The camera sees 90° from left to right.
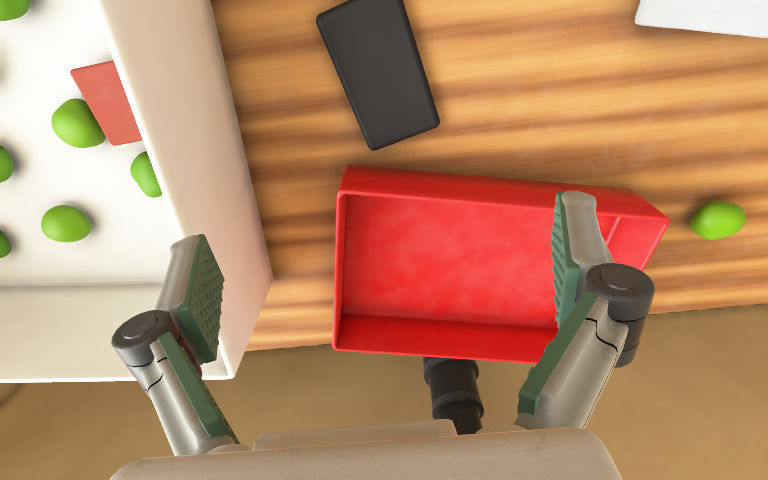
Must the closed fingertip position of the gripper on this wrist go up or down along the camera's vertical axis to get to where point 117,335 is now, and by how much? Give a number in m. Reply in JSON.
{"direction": "down", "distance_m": 0.028}

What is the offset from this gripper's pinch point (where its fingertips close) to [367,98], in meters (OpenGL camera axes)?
(-0.018, 0.174, -0.315)

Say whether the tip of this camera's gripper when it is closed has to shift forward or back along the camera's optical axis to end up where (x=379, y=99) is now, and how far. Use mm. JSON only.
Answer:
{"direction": "forward", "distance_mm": 315}

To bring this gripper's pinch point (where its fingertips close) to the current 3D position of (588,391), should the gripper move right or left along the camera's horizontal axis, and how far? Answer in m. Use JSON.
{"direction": "right", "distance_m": 0.046}

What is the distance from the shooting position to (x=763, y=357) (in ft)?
4.283

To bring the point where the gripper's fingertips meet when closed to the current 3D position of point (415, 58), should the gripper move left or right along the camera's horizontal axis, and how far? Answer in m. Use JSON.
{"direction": "right", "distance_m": 0.039}

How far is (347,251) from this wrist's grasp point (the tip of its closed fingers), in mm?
453

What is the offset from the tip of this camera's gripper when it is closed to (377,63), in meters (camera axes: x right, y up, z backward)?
(-0.005, 0.207, -0.294)

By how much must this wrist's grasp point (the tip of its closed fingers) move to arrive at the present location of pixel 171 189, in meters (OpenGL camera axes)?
(-0.189, 0.045, -0.187)

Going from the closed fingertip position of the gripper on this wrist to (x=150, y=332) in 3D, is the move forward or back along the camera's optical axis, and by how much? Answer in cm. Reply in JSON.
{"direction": "back", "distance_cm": 5.1}

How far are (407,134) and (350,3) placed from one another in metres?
0.159

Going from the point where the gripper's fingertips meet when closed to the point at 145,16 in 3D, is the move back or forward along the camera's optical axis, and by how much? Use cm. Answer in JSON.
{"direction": "forward", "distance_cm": 15.5}

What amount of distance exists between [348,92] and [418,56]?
9.3 cm

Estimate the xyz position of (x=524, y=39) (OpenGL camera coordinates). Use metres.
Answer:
(0.166, 0.237, -0.454)

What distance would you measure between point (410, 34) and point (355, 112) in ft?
0.358

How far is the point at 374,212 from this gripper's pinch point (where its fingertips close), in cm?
41.4

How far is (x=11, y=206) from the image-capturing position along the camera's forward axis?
56.5cm

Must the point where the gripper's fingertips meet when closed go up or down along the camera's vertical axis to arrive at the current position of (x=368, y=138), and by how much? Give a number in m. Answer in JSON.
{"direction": "up", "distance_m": 0.131}

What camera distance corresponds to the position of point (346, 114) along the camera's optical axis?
50.1 centimetres

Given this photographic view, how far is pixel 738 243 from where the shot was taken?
60.4 centimetres
